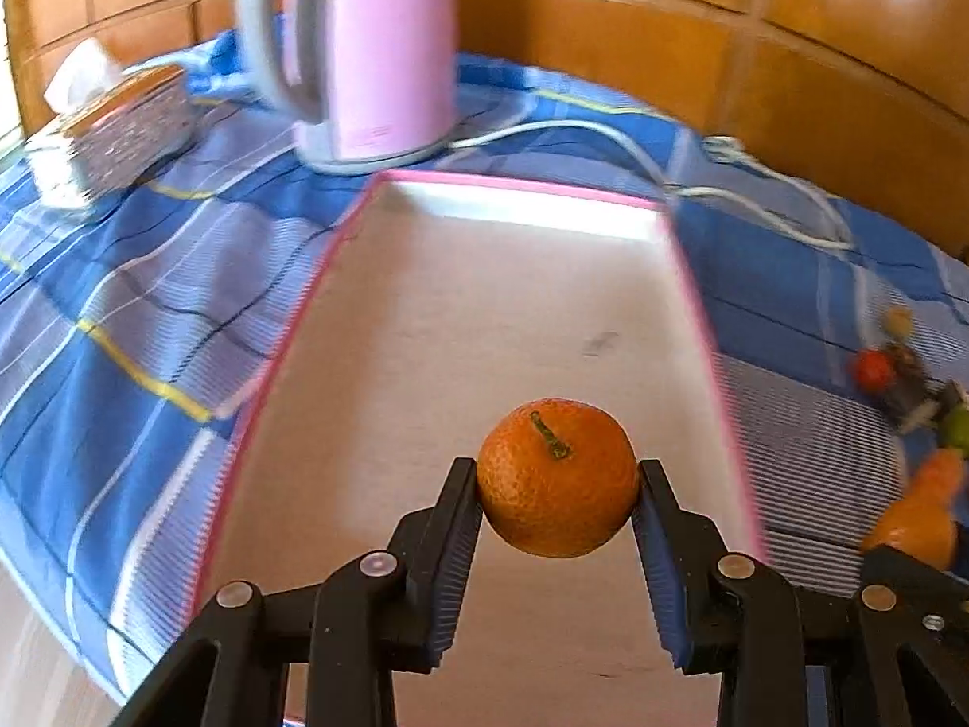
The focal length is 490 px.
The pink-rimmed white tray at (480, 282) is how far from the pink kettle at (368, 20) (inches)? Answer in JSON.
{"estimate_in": 8}
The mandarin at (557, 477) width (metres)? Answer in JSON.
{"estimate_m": 0.04}
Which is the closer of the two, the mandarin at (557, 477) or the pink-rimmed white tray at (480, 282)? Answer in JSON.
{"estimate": "mandarin"}
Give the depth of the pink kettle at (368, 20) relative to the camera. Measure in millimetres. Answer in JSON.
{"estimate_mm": 265}
